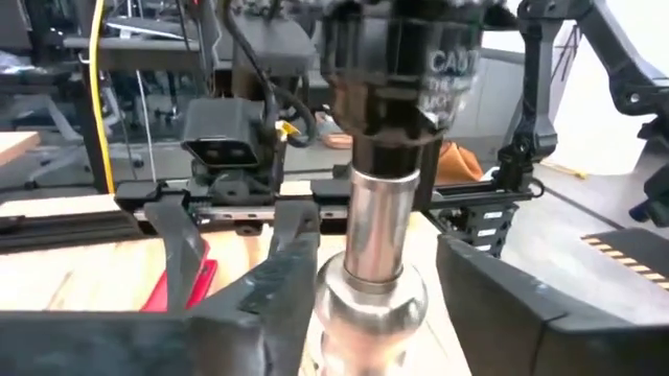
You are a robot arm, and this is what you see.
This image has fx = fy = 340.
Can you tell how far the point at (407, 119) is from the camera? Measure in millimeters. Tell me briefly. Estimated at 78 millimetres.
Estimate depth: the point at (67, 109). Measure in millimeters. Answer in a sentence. The camera is 2133 millimetres from the point at (67, 109).
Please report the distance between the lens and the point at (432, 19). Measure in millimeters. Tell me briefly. Estimated at 70 millimetres.
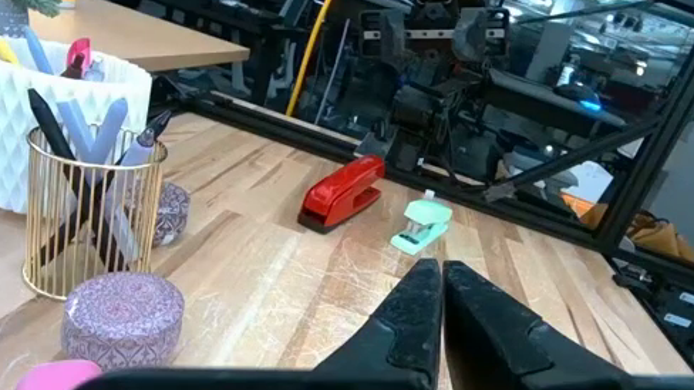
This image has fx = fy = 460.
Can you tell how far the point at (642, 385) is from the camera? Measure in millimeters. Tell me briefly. Estimated at 32 millimetres.
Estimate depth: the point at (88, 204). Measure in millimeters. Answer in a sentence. The camera is 312 millimetres from the point at (88, 204).
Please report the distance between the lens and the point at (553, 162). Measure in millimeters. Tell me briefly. Estimated at 739 millimetres.
